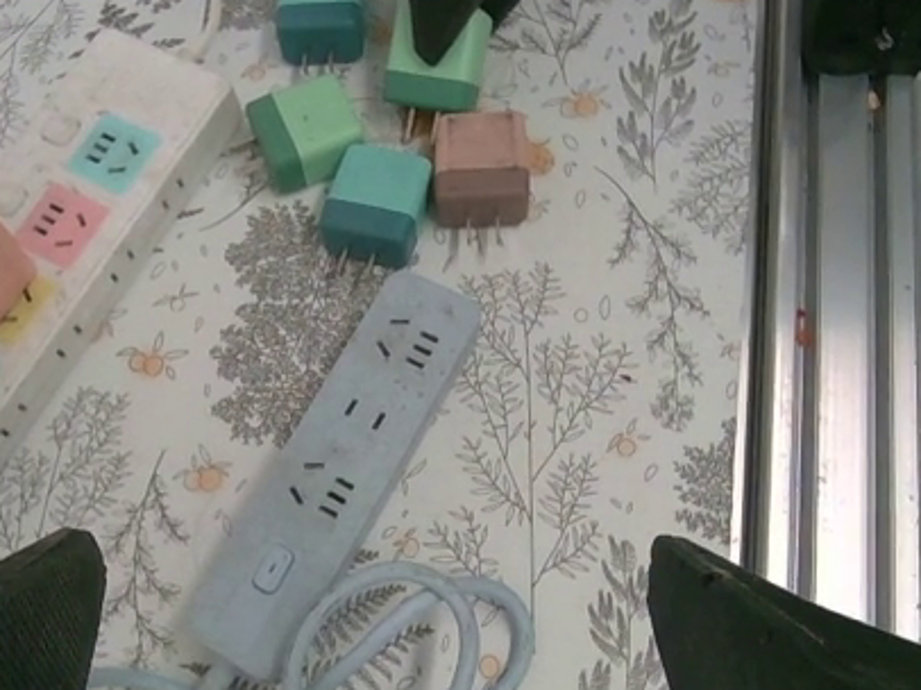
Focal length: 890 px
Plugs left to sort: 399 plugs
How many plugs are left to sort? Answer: 399 plugs
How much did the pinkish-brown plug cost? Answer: I can't tell its price from a photo.
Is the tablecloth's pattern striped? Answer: No, it's a plant pattern.
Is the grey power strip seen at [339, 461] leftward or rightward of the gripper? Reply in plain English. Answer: Left, that's it.
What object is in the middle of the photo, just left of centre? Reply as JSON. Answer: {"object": "power strip"}
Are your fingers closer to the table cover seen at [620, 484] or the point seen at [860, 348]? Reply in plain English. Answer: That's the table cover.
